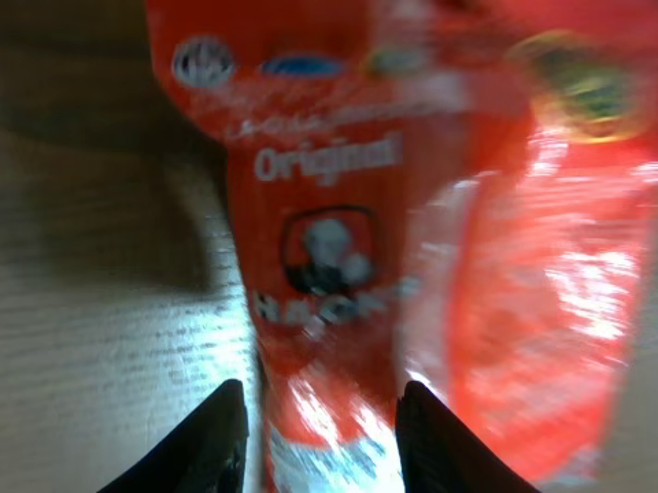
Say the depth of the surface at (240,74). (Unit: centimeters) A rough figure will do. 7 centimeters.
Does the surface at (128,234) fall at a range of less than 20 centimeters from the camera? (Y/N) Y.
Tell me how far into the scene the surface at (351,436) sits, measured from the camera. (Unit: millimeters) 98 millimeters.
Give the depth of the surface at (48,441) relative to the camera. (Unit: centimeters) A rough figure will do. 11 centimeters.
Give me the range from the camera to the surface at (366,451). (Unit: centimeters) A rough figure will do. 10 centimeters.
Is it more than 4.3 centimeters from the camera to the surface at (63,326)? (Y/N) Y.
